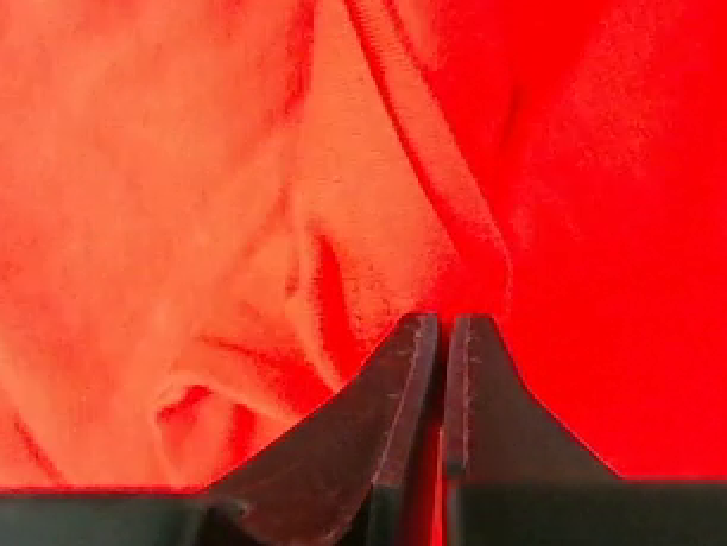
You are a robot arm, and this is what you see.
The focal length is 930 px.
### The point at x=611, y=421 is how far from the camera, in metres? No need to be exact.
Approx. 0.17 metres

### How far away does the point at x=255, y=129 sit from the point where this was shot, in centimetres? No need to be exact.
Approx. 17 centimetres

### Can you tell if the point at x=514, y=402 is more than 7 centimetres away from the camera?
Yes

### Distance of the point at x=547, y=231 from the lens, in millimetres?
Approx. 162 millimetres

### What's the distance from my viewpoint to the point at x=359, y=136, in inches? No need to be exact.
Approx. 6 inches

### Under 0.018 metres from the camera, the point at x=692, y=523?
No

